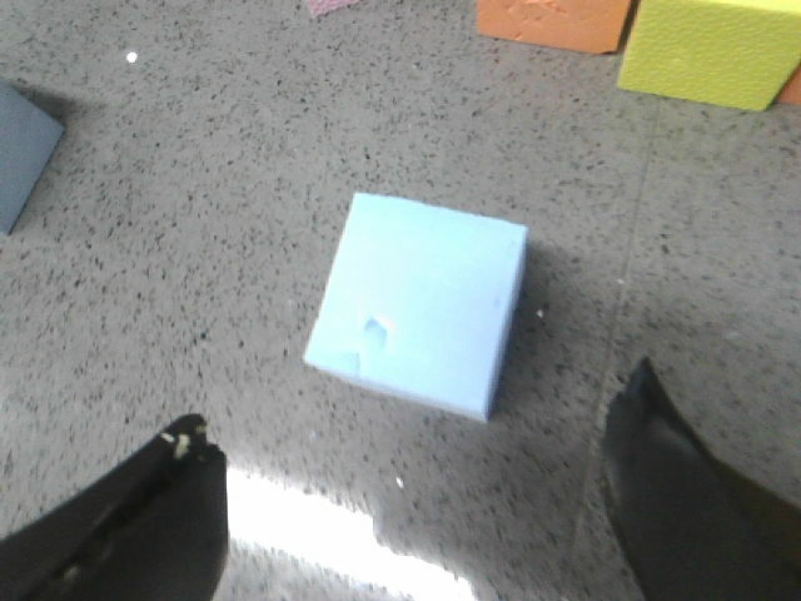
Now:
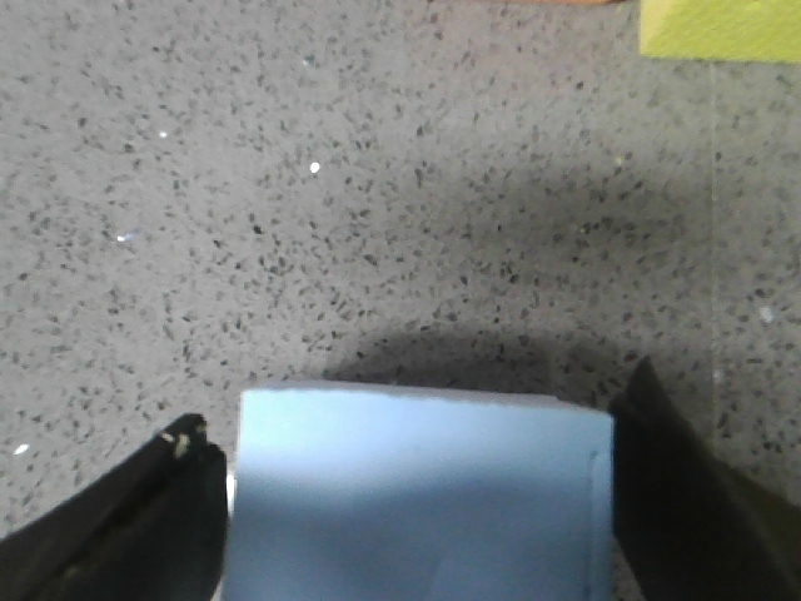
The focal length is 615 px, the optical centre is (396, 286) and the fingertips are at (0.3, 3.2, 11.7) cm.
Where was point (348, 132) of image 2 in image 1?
[431, 108]
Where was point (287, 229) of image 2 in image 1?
[384, 158]
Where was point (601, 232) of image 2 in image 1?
[572, 186]
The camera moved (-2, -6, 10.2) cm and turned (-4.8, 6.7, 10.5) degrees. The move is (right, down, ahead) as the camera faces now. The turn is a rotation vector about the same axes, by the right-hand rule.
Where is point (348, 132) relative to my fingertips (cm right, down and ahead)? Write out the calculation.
Same point in image 1: (431, 108)
Lens distortion: small
With the camera's turn undone = (431, 108) rotated by (4.8, -6.7, -10.5) degrees = (320, 53)
Parallax in y = 53 - 132 = -79 px
Pixels from centre = 53 - 286 = -233 px
Depth = (focal length * move down - pixels from centre * move ahead) / parallax = (615 * (-6) - (-233) * 10.2) / (-79) = (-3690 - (-2376.6)) / (-79) = -1313.4 / (-79) = 16.6 cm
Right of the camera = (x - centre x) * depth / focal length = (348 - 396) * 16.6 / 615 = -1.3 cm
Down from the camera = (y - centre y) * depth / focal length = (132 - 286) * 16.6 / 615 = -4.2 cm
Offset = (right, down, depth) - fingertips = (-1.3, -4.2, 16.6) - (0.3, 3.2, 11.7) = (-1.6, -7.4, 4.9) cm
Would the fingertips close on that exact spot? no
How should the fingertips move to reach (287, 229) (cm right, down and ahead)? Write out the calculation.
Same point in image 1: (384, 158)
Lens distortion: small
With the camera's turn undone = (384, 158) rotated by (4.8, -6.7, -10.5) degrees = (282, 113)
Parallax in y = 113 - 229 = -116 px
Pixels from centre = 113 - 286 = -173 px
Depth = (focal length * move down - pixels from centre * move ahead) / parallax = (615 * (-6) - (-173) * 10.2) / (-116) = (-3690 - (-1764.6)) / (-116) = -1925.4 / (-116) = 16.6 cm
Right of the camera = (x - centre x) * depth / focal length = (287 - 396) * 16.6 / 615 = -2.9 cm
Down from the camera = (y - centre y) * depth / focal length = (229 - 286) * 16.6 / 615 = -1.5 cm
Offset = (right, down, depth) - fingertips = (-2.9, -1.5, 16.6) - (0.3, 3.2, 11.7) = (-3.2, -4.7, 4.9) cm
Would the fingertips close on that exact spot? no
